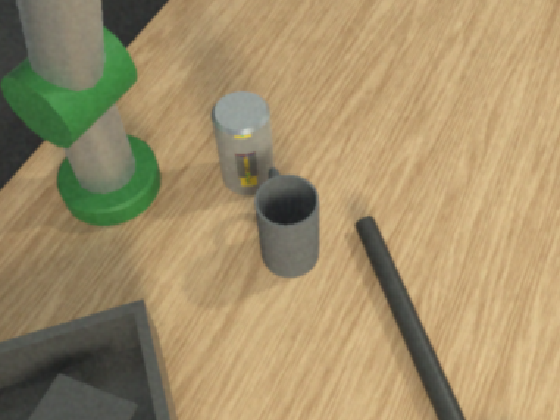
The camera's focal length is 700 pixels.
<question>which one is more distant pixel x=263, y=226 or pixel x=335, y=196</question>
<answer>Pixel x=335, y=196.</answer>
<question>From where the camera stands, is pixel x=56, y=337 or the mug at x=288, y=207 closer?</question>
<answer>Pixel x=56, y=337.</answer>
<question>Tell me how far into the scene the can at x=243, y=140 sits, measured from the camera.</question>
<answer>0.763 meters.</answer>
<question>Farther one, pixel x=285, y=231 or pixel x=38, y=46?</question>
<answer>Pixel x=285, y=231.</answer>
